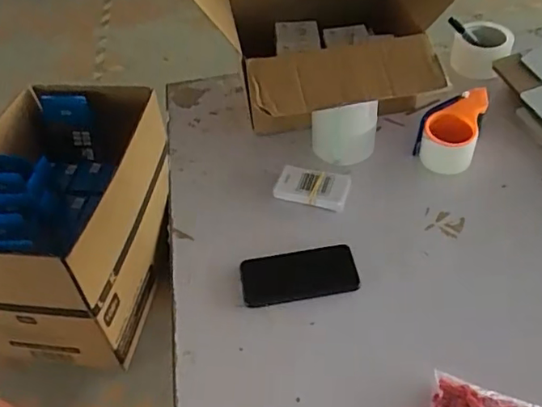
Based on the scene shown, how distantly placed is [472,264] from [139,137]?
43.19 inches

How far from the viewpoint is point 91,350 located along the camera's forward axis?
1.477 m

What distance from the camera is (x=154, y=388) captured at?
1.512 m

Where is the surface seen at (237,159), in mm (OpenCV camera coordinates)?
(-58, -77, 961)

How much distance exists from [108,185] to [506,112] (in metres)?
1.106

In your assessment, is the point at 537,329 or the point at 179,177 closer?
the point at 537,329

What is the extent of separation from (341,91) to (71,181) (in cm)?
102.4

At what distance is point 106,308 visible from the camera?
1.391 meters

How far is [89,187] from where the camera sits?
1635mm

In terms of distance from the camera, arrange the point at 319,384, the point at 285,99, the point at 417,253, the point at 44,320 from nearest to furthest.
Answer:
the point at 319,384 < the point at 417,253 < the point at 285,99 < the point at 44,320

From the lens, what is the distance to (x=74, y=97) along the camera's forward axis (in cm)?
166.7

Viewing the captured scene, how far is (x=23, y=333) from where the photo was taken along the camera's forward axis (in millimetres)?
1436

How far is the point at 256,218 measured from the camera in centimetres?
85.2

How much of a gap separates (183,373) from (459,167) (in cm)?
54.5

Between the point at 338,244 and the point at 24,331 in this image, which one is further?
the point at 24,331

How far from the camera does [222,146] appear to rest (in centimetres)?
100.3

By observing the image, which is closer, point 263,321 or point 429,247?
point 263,321

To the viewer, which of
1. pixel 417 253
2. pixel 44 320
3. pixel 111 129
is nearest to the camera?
pixel 417 253

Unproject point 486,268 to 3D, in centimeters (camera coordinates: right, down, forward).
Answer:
(30.6, 9.2, 78.5)

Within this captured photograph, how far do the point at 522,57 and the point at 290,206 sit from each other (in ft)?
1.849

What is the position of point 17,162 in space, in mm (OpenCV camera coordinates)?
(-677, -109, 1478)

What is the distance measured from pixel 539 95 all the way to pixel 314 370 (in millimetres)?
659

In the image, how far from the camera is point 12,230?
1299 mm
